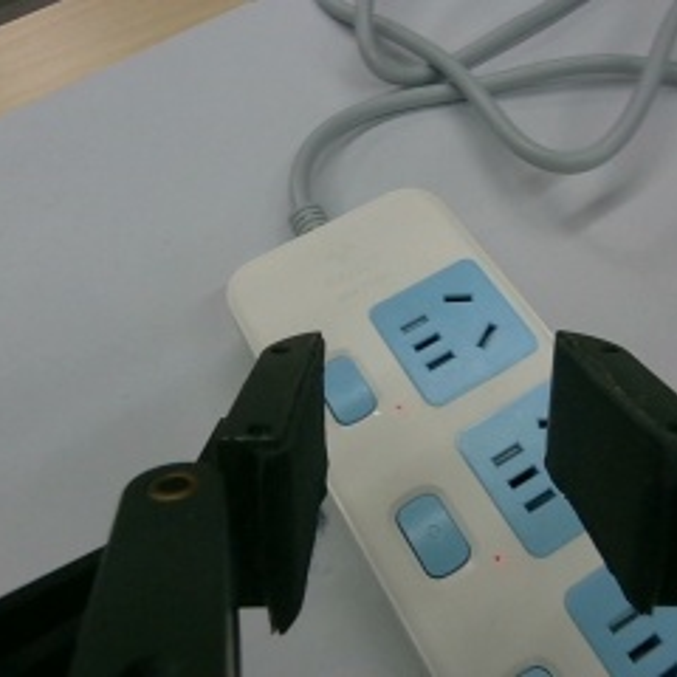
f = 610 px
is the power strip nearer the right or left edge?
right
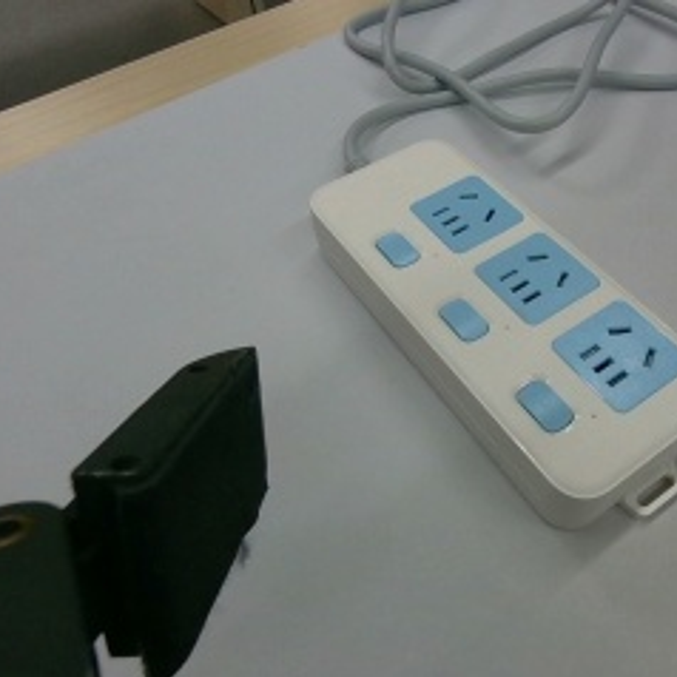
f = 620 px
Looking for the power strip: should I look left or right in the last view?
right
